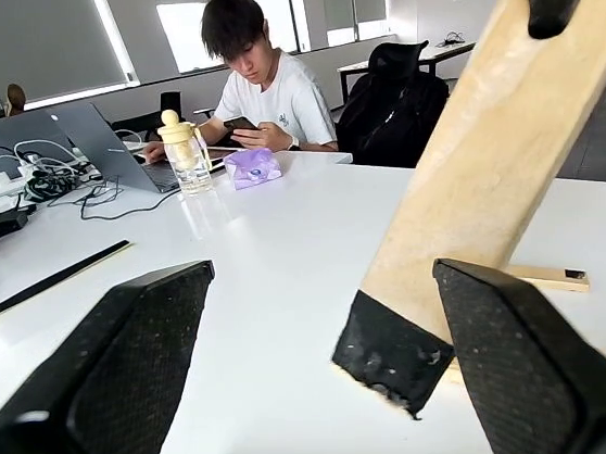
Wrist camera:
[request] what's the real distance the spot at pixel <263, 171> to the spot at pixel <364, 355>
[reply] 68.5 centimeters
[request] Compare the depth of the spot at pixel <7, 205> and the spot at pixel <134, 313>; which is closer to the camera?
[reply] The spot at pixel <134, 313>
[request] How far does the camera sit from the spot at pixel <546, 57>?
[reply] 9.4 centimeters
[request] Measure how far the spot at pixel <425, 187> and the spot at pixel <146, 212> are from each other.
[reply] 74.5 centimeters
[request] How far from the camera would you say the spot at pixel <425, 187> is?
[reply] 11.5 centimeters
